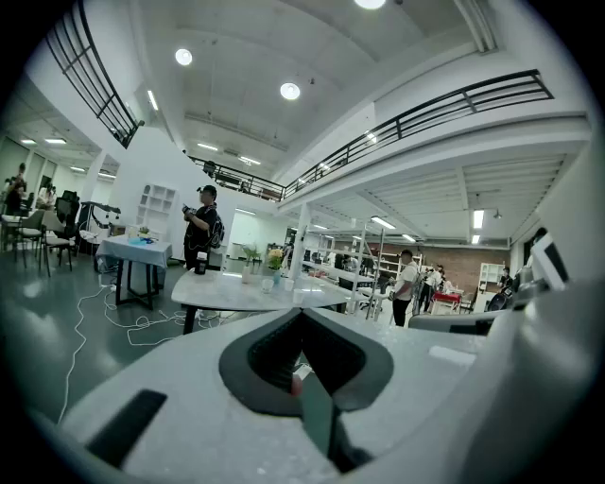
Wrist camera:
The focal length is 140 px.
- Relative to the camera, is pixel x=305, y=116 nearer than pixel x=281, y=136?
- Yes.
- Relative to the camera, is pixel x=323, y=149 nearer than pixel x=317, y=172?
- No.
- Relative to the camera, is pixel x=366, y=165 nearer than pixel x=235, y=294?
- No.
